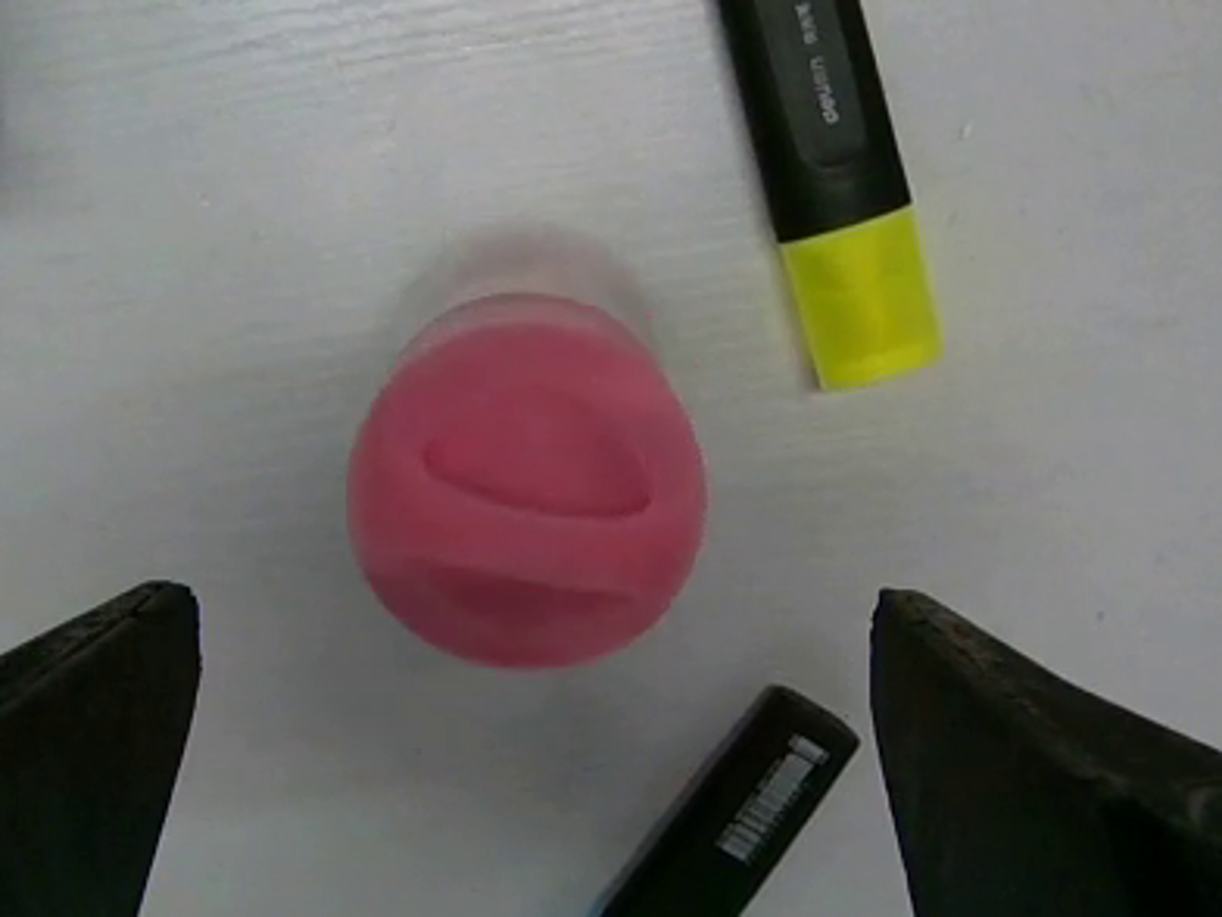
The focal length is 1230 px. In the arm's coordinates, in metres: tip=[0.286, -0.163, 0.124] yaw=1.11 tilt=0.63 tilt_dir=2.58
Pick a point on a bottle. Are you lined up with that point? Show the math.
Bottle: at (528, 469)
Where the gripper would land if lowered straight down: (528, 617)
Gap right in the image ≈ 0.001 m
Gap up in the image ≈ 0.021 m
Image right, in the arm's axes = (cos(yaw), sin(yaw)) = (cos(1.11), sin(1.11)) = (0.445, 0.896)
Image up, in the arm's axes = (-sin(yaw), cos(yaw)) = (-0.896, 0.445)
Move = gap right × image right + gap up × image up = 0.001 × (0.445, 0.896) + 0.021 × (-0.896, 0.445) = (-0.018, 0.010) m
Goal = tip + move = (0.286, -0.163) + (-0.018, 0.010) = (0.268, -0.153) m
Distance to move = √((-0.018)² + 0.010²) = 0.021 m
Lined up (within 0.02 m)? 0.021 ≥ 0.02, so no
